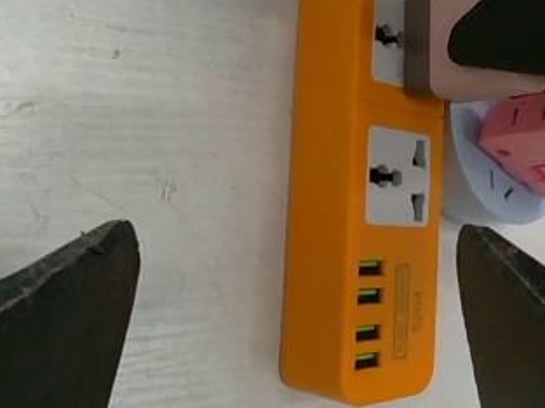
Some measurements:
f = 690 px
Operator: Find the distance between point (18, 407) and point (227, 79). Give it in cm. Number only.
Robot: 15.4
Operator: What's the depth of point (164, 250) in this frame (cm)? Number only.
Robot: 22.1
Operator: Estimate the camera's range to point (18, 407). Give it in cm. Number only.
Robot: 9.8
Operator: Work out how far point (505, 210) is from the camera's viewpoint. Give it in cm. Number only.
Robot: 28.4
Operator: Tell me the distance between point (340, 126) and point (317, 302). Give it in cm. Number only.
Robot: 6.0
